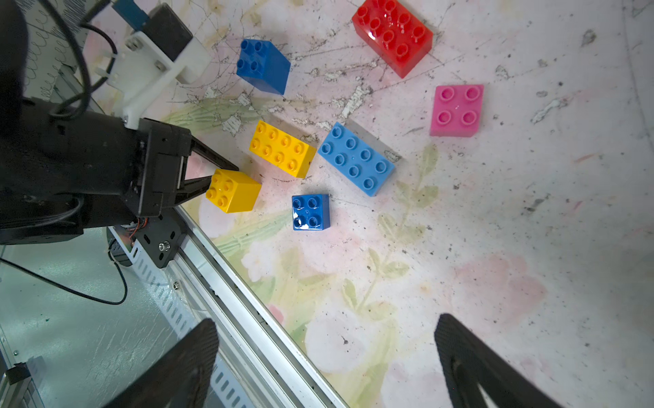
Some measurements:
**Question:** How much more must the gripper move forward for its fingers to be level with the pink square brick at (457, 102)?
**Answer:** 11.9 centimeters.

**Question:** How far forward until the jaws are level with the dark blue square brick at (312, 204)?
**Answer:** 12.6 centimeters.

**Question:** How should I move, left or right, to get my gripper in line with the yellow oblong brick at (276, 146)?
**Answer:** Left.

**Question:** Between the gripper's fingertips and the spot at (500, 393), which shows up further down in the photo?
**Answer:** The spot at (500, 393).

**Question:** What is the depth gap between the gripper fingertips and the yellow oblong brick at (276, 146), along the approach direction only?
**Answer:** 16.1 centimeters.

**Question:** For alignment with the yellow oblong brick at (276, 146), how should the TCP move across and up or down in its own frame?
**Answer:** 4.9 centimeters left, 3.0 centimeters up.

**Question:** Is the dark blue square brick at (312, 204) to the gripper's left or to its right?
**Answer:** Left.

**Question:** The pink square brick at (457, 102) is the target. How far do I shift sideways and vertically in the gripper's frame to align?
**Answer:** 9.7 centimeters right, 7.2 centimeters up.

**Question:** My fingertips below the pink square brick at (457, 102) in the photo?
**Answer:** Yes.

